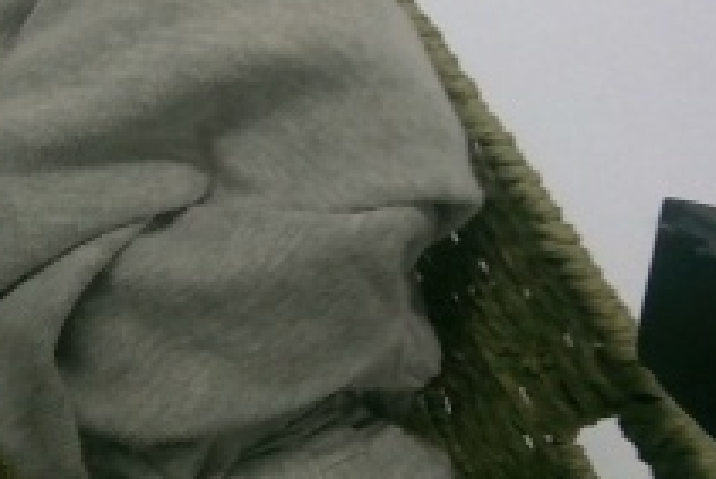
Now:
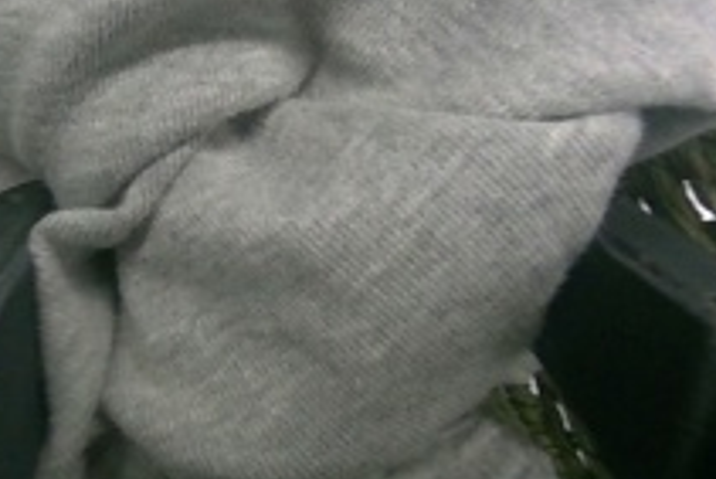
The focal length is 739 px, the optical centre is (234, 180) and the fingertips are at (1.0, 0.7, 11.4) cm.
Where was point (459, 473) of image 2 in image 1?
[368, 458]
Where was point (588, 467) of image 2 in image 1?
[488, 463]
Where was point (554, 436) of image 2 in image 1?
[464, 443]
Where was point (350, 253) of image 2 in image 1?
[238, 293]
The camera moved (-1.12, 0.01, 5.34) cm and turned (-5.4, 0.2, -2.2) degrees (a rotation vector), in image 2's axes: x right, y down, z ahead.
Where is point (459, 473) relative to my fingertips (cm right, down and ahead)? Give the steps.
Match in image 1: (368, 458)
Lens distortion: small
Corrected for the turn = (368, 458) rotated by (5.4, -0.2, 2.2) degrees = (352, 386)
Shift in x = 352 − 459 = -107 px
Pixels from centre = 352 − 234 = 118 px
Depth = (focal length × move right − pixels from centre × move ahead) ÷ shift = (739 × (-1.12) − 118 × 5.34) ÷ (-107) = (-827.68 − 630.12) ÷ (-107) = -1457.8 ÷ (-107) = 13.6 cm
Right of the camera = (x − centre x) × depth ÷ focal length = (459 − 234) × 13.6 ÷ 739 = 4.1 cm
Down from the camera = (y − centre y) × depth ÷ focal length = (473 − 180) × 13.6 ÷ 739 = 5.4 cm
Offset = (right, down, depth) − fingertips = (4.1, 5.4, 13.6) − (1.0, 0.7, 11.4) = (3.1, 4.7, 2.2) cm
Between the fingers? no
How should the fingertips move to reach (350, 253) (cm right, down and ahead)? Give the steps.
Match in image 1: (238, 293)
Lens distortion: small
Corrected for the turn = (238, 293) rotated by (5.4, -0.2, 2.2) degrees = (232, 223)
Shift in x = 232 − 350 = -118 px
Pixels from centre = 232 − 234 = -2 px
Depth = (focal length × move right − pixels from centre × move ahead) ÷ shift = (739 × (-1.12) − (-2) × 5.34) ÷ (-118) = (-827.68 − (-10.68)) ÷ (-118) = -817 ÷ (-118) = 6.9 cm
Right of the camera = (x − centre x) × depth ÷ focal length = (350 − 234) × 6.9 ÷ 739 = 1.1 cm
Down from the camera = (y − centre y) × depth ÷ focal length = (253 − 180) × 6.9 ÷ 739 = 0.7 cm
Offset = (right, down, depth) − fingertips = (1.1, 0.7, 6.9) − (1.0, 0.7, 11.4) = (0.1, 0.0, -4.5) cm
Between the fingers? maybe
